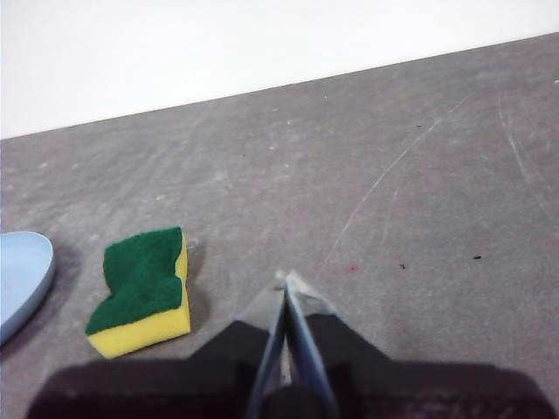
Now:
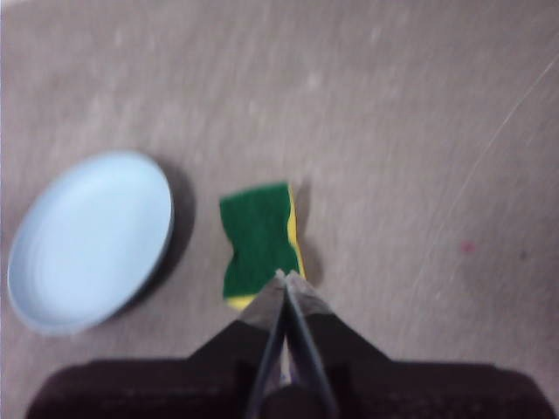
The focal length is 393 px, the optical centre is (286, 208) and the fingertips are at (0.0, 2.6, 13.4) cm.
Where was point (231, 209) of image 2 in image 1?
[116, 250]
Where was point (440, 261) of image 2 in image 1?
[329, 282]
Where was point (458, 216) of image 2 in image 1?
[343, 246]
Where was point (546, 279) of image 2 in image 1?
[425, 281]
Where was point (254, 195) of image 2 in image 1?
[145, 235]
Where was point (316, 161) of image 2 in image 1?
[214, 226]
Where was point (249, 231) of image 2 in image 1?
[131, 267]
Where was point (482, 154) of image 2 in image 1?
[360, 204]
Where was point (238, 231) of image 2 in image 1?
[120, 271]
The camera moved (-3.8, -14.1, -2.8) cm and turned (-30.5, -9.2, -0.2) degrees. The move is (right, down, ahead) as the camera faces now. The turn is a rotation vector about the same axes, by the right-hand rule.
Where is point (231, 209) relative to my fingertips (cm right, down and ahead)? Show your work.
In image 1: (116, 250)
Lens distortion: small
Without the rotation = (116, 250) rotated by (30.5, 9.2, 0.2) degrees = (177, 33)
Disparity in y = 33 - 209 = -176 px
Pixels from centre = 33 - 208 = -175 px
Depth = (focal length × move down - pixels from centre × move ahead) / disparity = (393 × (-14.1) - (-175) × (-2.8)) / (-176) = (-5541.3 - 490) / (-176) = -6031.3 / (-176) = 34.3 cm
Right of the camera = (x - centre x) × depth / focal length = (231 - 286) × 34.3 / 393 = -4.8 cm
Down from the camera = (y - centre y) × depth / focal length = (209 - 208) × 34.3 / 393 = 0.1 cm
Offset = (right, down, depth) - fingertips = (-4.8, 0.1, 34.3) - (0.0, 2.6, 13.4) = (-4.8, -2.5, 20.9) cm
Between the fingers? no
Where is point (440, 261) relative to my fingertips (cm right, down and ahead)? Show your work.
In image 1: (329, 282)
Lens distortion: small
Without the rotation = (329, 282) rotated by (30.5, 9.2, 0.2) degrees = (400, 65)
Disparity in y = 65 - 261 = -196 px
Pixels from centre = 65 - 208 = -143 px
Depth = (focal length × move down - pixels from centre × move ahead) / disparity = (393 × (-14.1) - (-143) × (-2.8)) / (-196) = (-5541.3 - 400.4) / (-196) = -5941.7 / (-196) = 30.3 cm
Right of the camera = (x - centre x) × depth / focal length = (440 - 286) × 30.3 / 393 = 11.9 cm
Down from the camera = (y - centre y) × depth / focal length = (261 - 208) × 30.3 / 393 = 4.1 cm
Offset = (right, down, depth) - fingertips = (11.9, 4.1, 30.3) - (0.0, 2.6, 13.4) = (11.9, 1.5, 16.9) cm
Between the fingers? no
